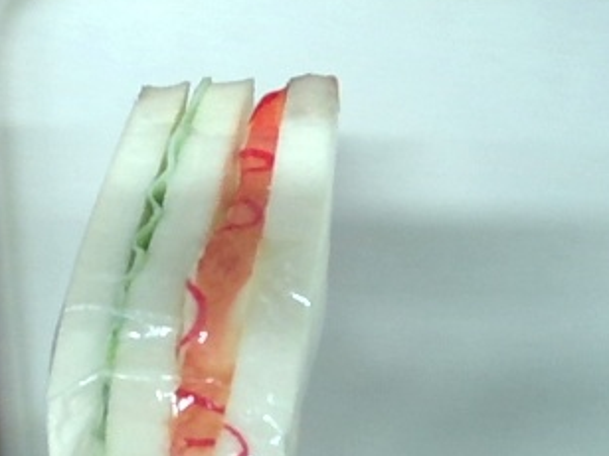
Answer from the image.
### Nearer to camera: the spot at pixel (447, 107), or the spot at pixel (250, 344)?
spot at pixel (250, 344)

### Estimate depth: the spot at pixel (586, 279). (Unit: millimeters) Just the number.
280

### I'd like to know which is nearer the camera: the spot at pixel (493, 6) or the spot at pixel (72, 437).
spot at pixel (72, 437)

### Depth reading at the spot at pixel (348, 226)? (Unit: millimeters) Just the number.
272

